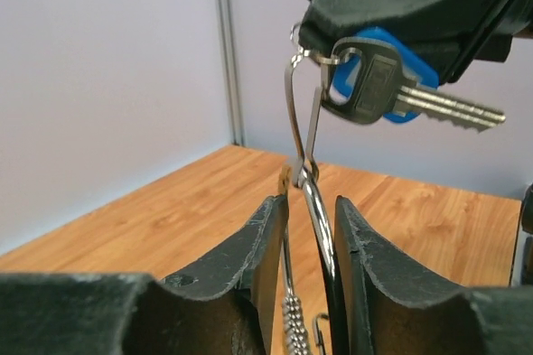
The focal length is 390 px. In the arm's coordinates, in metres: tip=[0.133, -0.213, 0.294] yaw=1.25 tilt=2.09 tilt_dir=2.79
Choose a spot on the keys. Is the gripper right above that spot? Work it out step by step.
Keys: at (377, 88)
Going straight down, the gripper lands: below the picture
Offset right in the picture ≈ 0.021 m
Offset up in the picture ≈ -0.023 m, ignoring height (the point only appears above the landing spot because of the viewpoint)
Picture right, in the arm's axes = (cos(yaw), sin(yaw)) = (cos(1.25), sin(1.25)) = (0.315, 0.949)
Picture up, in the arm's axes = (-sin(yaw), cos(yaw)) = (-0.949, 0.315)
Move = offset right × picture right + offset up × picture up = 0.021 × (0.315, 0.949) + (-0.023) × (-0.949, 0.315) = (0.028, 0.013) m
New position = tip + move = (0.133, -0.213) + (0.028, 0.013) = (0.161, -0.200) m
Length of the move = √(0.028² + 0.013²) = 0.031 m
Lined up (within 0.02 m)? 0.031 ≥ 0.02, so no
